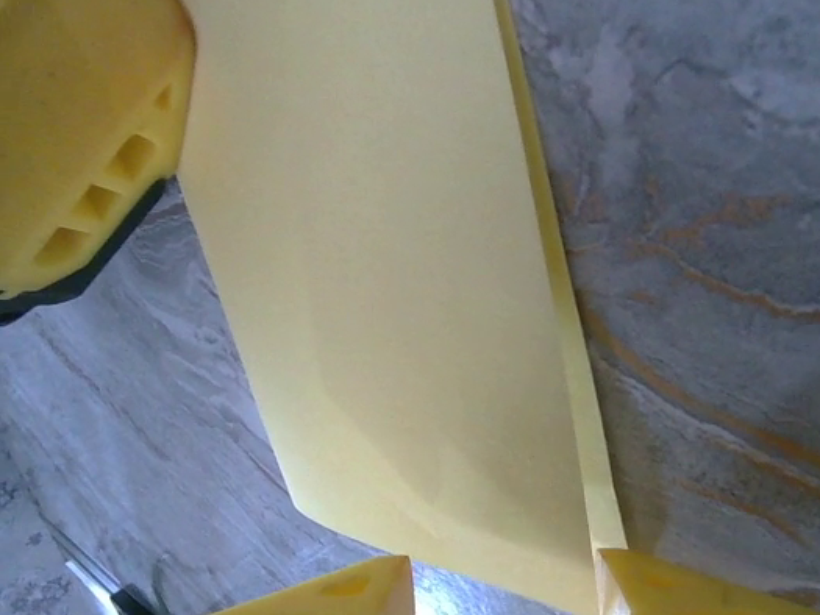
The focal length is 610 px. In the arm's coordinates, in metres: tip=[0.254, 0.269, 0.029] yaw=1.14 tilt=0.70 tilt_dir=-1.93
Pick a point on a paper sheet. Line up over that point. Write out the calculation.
Paper sheet: at (374, 216)
Where the gripper would land: (561, 526)
Offset right in the picture ≈ -0.037 m
Offset up in the picture ≈ 0.048 m
Picture right, in the arm's axes = (cos(yaw), sin(yaw)) = (cos(1.14), sin(1.14)) = (0.418, 0.909)
Picture up, in the arm's axes = (-sin(yaw), cos(yaw)) = (-0.909, 0.418)
Move = offset right × picture right + offset up × picture up = -0.037 × (0.418, 0.909) + 0.048 × (-0.909, 0.418) = (-0.059, -0.014) m
Target = tip + move = (0.254, 0.269) + (-0.059, -0.014) = (0.195, 0.255) m
Length of the move = √((-0.059)² + (-0.014)²) = 0.061 m
Lined up to begin with (within 0.02 m)? 0.061 ≥ 0.02, so no
